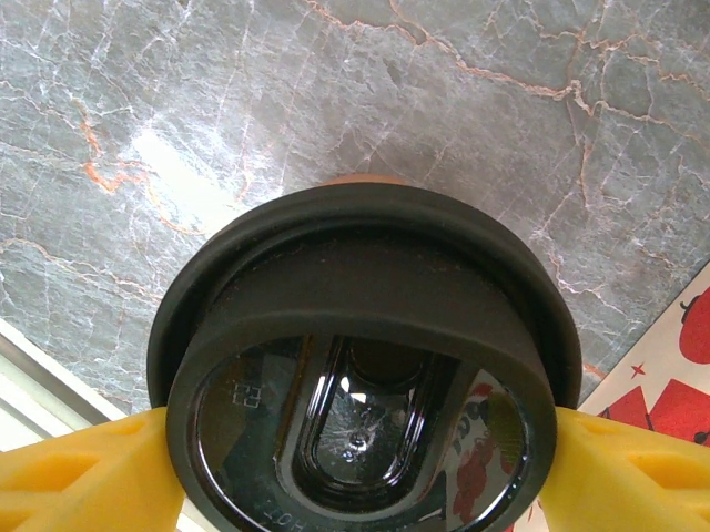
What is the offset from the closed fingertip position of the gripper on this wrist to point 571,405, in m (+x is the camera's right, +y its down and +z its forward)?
(0.047, -0.003, 0.003)

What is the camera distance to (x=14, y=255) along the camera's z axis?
0.18 metres

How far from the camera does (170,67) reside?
0.15m

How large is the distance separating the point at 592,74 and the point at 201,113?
0.456 ft

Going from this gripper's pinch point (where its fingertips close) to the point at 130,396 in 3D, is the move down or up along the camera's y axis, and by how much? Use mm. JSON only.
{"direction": "down", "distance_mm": 29}

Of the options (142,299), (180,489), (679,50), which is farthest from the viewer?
(142,299)

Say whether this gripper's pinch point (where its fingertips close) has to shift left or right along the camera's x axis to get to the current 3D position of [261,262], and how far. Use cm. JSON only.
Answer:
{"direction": "left", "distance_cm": 1.9}

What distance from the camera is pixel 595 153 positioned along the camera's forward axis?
0.521 ft

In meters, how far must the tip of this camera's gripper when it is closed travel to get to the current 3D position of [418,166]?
0.10

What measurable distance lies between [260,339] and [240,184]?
0.364 feet

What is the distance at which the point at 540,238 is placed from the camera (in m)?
0.17

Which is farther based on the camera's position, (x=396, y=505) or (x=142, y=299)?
(x=142, y=299)

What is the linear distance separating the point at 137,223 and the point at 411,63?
122 millimetres

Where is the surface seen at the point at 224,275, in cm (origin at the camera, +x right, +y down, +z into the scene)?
(-2.6, 0.3, 8.4)

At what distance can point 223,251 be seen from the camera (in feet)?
0.26

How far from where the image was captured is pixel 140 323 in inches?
7.50

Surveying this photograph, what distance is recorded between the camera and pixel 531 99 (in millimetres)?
152

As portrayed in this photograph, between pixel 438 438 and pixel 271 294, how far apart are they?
43 millimetres

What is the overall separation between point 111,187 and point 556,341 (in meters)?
0.17

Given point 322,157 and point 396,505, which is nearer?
point 396,505

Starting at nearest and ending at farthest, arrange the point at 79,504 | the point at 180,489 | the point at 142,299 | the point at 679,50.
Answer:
the point at 79,504 → the point at 180,489 → the point at 679,50 → the point at 142,299

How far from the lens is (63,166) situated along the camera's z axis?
165mm

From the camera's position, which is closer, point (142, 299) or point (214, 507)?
point (214, 507)

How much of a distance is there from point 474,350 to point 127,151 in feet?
0.50

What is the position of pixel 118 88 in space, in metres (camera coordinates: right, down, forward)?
(-0.087, -0.063, 0.154)

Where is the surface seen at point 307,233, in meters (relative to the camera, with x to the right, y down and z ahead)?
(-0.009, -0.005, 0.079)

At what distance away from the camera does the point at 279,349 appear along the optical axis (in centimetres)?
7.7
